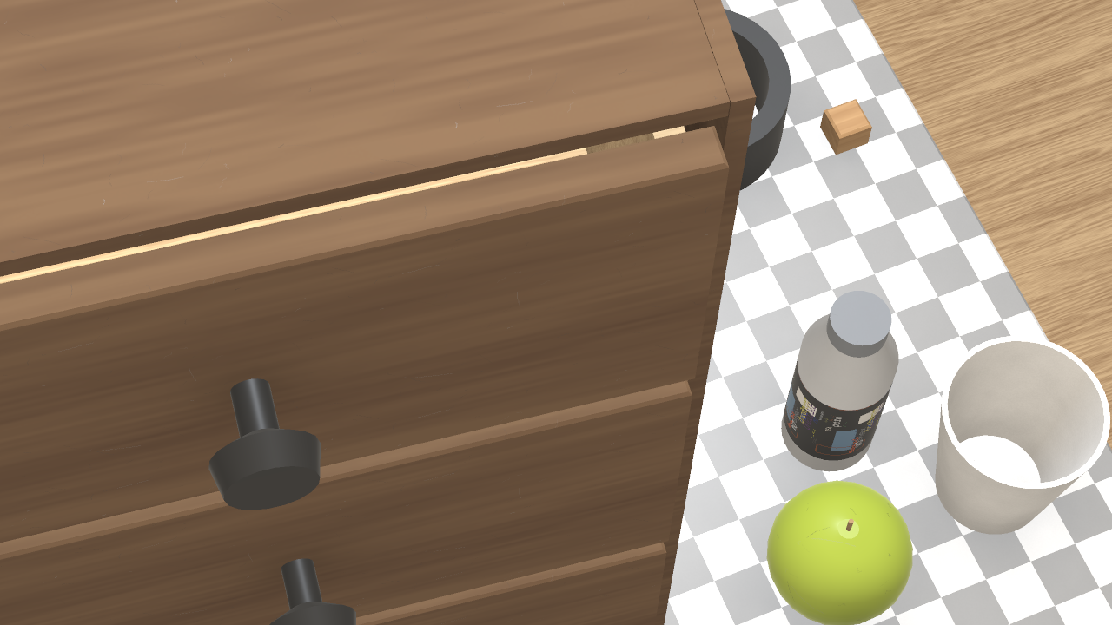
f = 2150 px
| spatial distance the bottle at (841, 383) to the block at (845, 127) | 21.6 cm |
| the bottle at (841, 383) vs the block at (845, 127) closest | the bottle |
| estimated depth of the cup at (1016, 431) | 114.6 cm |
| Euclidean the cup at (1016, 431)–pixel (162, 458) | 68.0 cm |
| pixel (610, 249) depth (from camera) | 52.4 cm |
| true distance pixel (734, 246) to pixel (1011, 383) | 18.3 cm |
